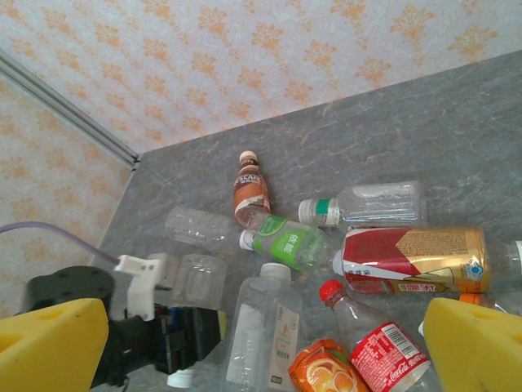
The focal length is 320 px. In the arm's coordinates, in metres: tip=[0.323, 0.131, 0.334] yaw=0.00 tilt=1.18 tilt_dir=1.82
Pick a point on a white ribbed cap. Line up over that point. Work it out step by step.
White ribbed cap: at (271, 269)
Going straight down, the gripper lands: below the image
Gap right in the image: about -0.142 m
Gap up in the image: about 0.145 m
Image right, in the arm's axes = (cos(yaw), sin(yaw)) = (cos(0.00), sin(0.00)) = (1.000, 0.000)
Image up, in the arm's axes = (-sin(yaw), cos(yaw)) = (0.000, 1.000)
Move = gap right * image right + gap up * image up = -0.142 * (1.000, 0.000) + 0.145 * (0.000, 1.000) = (-0.142, 0.145) m
New position = tip + move = (0.323, 0.131) + (-0.142, 0.145) = (0.181, 0.276) m
Distance to move = sqrt((-0.142)^2 + 0.145^2) = 0.203 m
Already lined up (within 0.02 m)? 0.203 >= 0.02, so no
